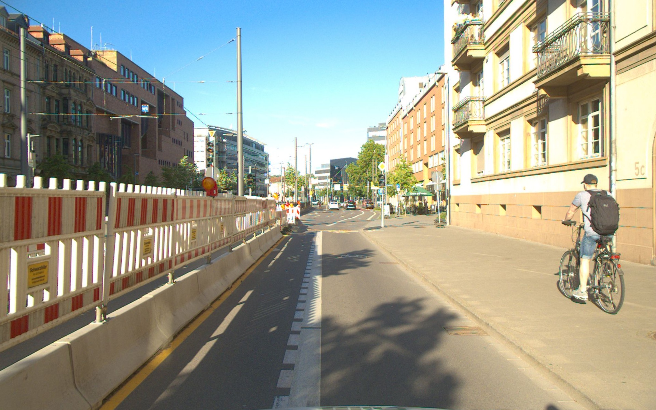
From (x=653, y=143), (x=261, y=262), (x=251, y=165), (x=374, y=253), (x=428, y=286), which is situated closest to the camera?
(x=428, y=286)

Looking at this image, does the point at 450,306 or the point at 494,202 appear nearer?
the point at 450,306

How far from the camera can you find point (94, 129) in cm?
6812

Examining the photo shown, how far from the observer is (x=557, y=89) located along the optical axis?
15.5m

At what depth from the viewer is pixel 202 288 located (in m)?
7.93

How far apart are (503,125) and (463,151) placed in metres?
6.55

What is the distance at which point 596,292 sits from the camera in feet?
24.4

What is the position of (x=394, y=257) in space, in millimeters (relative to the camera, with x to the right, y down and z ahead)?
(1769, 1520, 15899)

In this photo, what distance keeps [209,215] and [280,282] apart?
2541 millimetres

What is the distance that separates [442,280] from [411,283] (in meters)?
0.60

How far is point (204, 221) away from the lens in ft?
27.4

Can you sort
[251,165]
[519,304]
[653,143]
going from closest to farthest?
[519,304], [653,143], [251,165]

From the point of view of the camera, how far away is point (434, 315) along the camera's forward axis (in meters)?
7.70

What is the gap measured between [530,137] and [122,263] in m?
17.2

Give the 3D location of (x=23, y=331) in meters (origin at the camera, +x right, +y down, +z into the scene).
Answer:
(-1.82, 0.72, 3.23)

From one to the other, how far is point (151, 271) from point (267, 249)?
10713 millimetres

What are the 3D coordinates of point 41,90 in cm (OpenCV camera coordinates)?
(-2924, -1065, 5529)

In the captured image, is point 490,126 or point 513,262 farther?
point 490,126

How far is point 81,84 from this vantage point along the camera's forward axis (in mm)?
64732

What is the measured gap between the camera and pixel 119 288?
193 inches

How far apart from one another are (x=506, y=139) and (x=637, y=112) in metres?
9.90

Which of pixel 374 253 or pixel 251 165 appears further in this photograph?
pixel 251 165

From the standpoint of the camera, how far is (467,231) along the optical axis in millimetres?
23944
